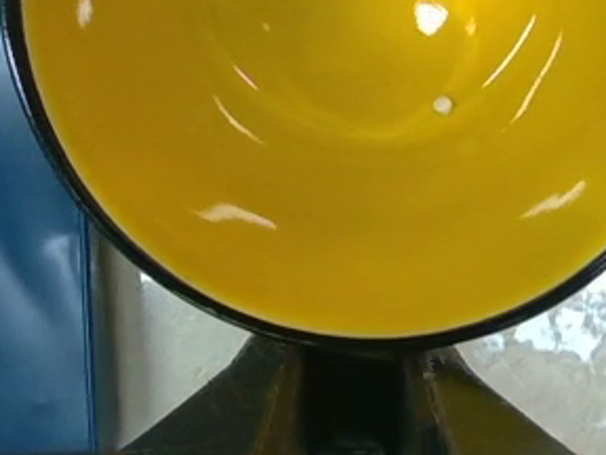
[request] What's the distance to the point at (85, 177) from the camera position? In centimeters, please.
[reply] 10.8
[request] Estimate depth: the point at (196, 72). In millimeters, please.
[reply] 123
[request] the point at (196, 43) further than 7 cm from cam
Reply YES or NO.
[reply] YES
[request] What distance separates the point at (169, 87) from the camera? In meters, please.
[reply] 0.120
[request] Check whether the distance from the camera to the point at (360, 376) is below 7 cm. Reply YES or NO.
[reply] NO
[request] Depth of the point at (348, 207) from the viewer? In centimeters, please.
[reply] 12.1
